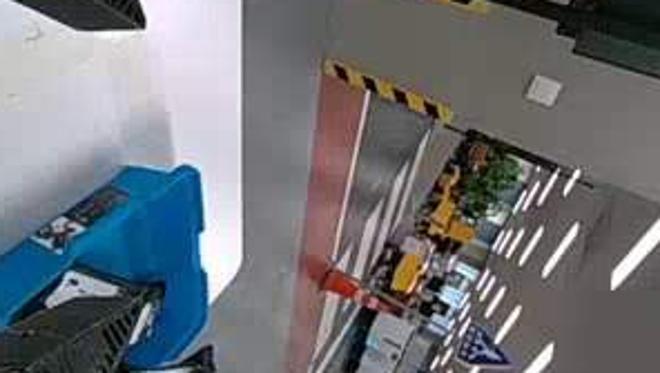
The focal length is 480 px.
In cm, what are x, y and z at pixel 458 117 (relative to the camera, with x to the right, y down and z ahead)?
(68.0, -37.0, 257.2)

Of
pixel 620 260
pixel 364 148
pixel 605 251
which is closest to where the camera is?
pixel 364 148

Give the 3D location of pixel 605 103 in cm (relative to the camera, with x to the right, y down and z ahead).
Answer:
(123.9, -37.4, 217.9)

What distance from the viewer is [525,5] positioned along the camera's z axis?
139.4 centimetres

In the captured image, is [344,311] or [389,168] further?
[344,311]

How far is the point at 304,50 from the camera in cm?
255.3

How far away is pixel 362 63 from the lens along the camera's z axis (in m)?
2.67

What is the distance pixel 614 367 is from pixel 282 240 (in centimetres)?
299.6

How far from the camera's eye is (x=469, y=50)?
2.34 m

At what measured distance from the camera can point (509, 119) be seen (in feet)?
8.01

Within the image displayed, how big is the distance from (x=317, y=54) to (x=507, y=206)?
9658mm

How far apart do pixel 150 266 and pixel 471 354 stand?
4899 mm

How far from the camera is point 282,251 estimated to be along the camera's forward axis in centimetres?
371.5

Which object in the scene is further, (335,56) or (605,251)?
(605,251)

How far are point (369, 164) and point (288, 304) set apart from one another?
63.00 inches

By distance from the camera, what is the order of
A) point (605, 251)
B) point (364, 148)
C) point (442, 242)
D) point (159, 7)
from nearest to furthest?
point (159, 7)
point (364, 148)
point (605, 251)
point (442, 242)

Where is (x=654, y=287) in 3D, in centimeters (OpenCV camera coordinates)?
(270.1, 83.4, 410.5)

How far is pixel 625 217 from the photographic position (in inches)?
216.23

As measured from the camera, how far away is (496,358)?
4766 mm

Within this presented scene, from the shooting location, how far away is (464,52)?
235.3 centimetres

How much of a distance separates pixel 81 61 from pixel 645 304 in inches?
189.36

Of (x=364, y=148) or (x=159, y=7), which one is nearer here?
(x=159, y=7)

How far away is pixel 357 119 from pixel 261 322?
1.82 m
